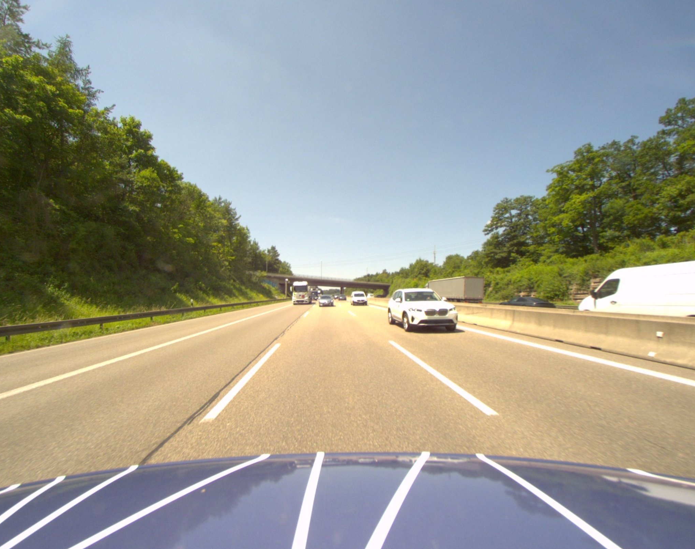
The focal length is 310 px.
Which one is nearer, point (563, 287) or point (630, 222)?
point (563, 287)

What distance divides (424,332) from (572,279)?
36296 millimetres

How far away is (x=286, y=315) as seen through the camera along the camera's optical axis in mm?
23479

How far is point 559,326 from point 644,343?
240cm

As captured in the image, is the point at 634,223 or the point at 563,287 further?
the point at 634,223

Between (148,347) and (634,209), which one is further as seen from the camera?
(634,209)

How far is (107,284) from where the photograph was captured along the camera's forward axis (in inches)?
800

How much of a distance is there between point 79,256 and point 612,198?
82.2m

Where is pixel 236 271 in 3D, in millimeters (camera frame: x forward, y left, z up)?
(61498, 22994, 472)

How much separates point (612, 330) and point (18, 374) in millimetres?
13638

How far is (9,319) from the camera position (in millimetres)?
11153

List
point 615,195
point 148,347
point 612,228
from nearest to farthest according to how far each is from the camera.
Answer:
point 148,347 → point 612,228 → point 615,195

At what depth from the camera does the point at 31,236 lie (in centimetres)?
1627

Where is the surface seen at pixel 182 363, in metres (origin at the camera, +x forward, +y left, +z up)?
(7.34, 4.21, -2.23)

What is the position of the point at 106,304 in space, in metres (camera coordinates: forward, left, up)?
(17.88, 15.03, -1.85)

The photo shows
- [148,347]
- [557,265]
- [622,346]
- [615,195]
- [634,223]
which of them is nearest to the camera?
[622,346]

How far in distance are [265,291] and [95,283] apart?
55329 millimetres

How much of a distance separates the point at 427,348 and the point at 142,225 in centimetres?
3235

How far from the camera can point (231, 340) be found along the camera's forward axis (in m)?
11.1

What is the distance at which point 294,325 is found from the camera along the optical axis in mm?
16111

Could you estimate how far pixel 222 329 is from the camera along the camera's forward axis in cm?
1440

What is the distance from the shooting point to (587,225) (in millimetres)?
64151

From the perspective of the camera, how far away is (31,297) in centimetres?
1386
